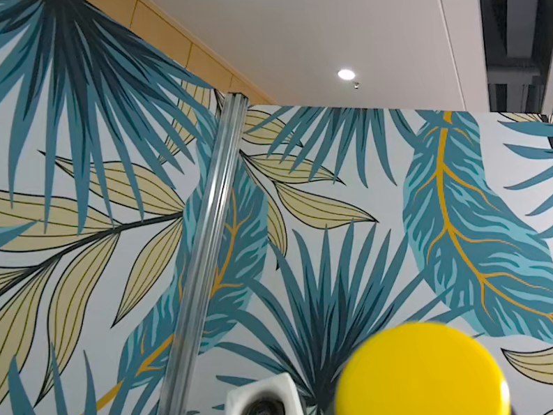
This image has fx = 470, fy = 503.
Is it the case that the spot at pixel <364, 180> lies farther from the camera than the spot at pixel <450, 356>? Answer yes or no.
Yes
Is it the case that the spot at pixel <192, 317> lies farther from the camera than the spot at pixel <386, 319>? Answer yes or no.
Yes
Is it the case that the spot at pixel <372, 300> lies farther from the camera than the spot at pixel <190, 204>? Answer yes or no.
No
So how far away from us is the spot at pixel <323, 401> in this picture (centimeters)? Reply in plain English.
82.1 cm.
